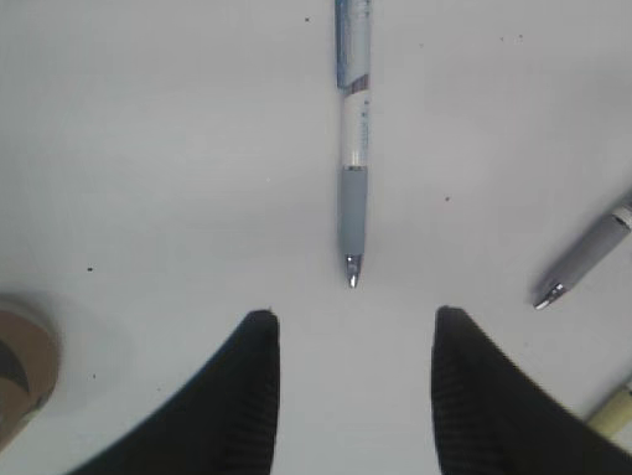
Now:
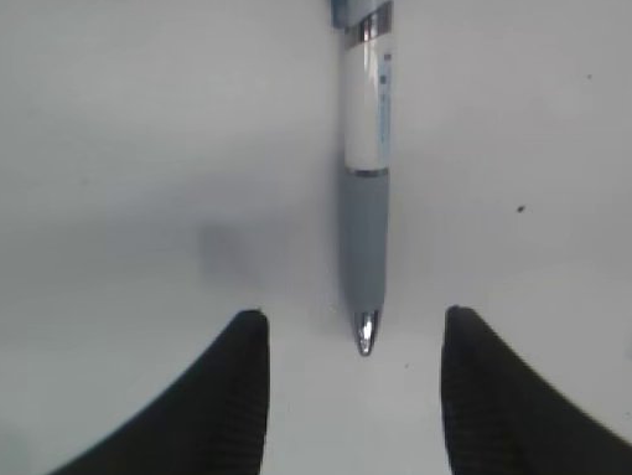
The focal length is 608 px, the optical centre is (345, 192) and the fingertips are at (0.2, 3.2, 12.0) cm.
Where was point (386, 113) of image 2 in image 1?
[365, 134]
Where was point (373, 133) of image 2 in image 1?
[359, 144]
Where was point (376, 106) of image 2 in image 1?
[360, 129]
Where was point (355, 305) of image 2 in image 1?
[346, 251]
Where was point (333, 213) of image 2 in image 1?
[335, 197]
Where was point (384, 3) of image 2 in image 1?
[365, 74]
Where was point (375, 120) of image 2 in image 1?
[359, 137]
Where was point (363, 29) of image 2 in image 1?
[354, 87]
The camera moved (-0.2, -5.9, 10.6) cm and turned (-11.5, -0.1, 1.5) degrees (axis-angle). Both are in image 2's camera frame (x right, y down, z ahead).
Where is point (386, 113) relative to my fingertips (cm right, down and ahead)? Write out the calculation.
In image 1: (365, 134)
Lens distortion: small
Without the rotation = (365, 134) rotated by (11.5, 0.1, -1.5) degrees = (364, 6)
Shift in y = 6 - 113 = -107 px
Pixels from centre = 6 - 192 = -186 px
Depth = (focal length * move down - pixels from centre * move ahead) / shift = (608 * (-5.9) - (-186) * 10.6) / (-107) = (-3587.2 - (-1971.6)) / (-107) = -1615.6 / (-107) = 15.1 cm
Right of the camera = (x - centre x) * depth / focal length = (386 - 345) * 15.1 / 608 = 1.0 cm
Down from the camera = (y - centre y) * depth / focal length = (113 - 192) * 15.1 / 608 = -2.0 cm
Offset = (right, down, depth) - fingertips = (1.0, -2.0, 15.1) - (0.2, 3.2, 12.0) = (0.8, -5.2, 3.1) cm
If I closed now, would that point be between the fingertips? no
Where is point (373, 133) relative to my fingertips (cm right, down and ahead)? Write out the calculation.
In image 1: (359, 144)
Lens distortion: small
Without the rotation = (359, 144) rotated by (11.5, 0.1, -1.5) degrees = (358, 17)
Shift in y = 17 - 133 = -116 px
Pixels from centre = 17 - 192 = -175 px
Depth = (focal length * move down - pixels from centre * move ahead) / shift = (608 * (-5.9) - (-175) * 10.6) / (-116) = (-3587.2 - (-1855)) / (-116) = -1732.2 / (-116) = 14.9 cm
Right of the camera = (x - centre x) * depth / focal length = (373 - 345) * 14.9 / 608 = 0.7 cm
Down from the camera = (y - centre y) * depth / focal length = (133 - 192) * 14.9 / 608 = -1.4 cm
Offset = (right, down, depth) - fingertips = (0.7, -1.4, 14.9) - (0.2, 3.2, 12.0) = (0.5, -4.6, 2.9) cm
If I closed now, would that point be between the fingertips? no
